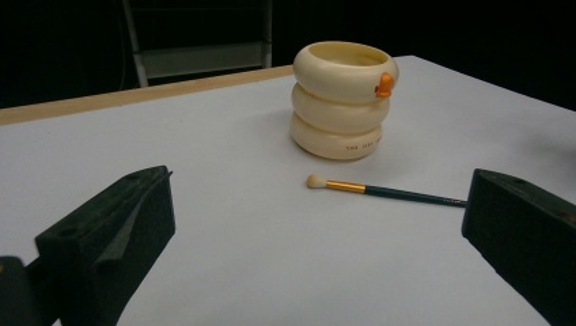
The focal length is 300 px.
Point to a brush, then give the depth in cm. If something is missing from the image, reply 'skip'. (x=381, y=190), 27.1 cm
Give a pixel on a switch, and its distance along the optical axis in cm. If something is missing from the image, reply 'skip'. skip
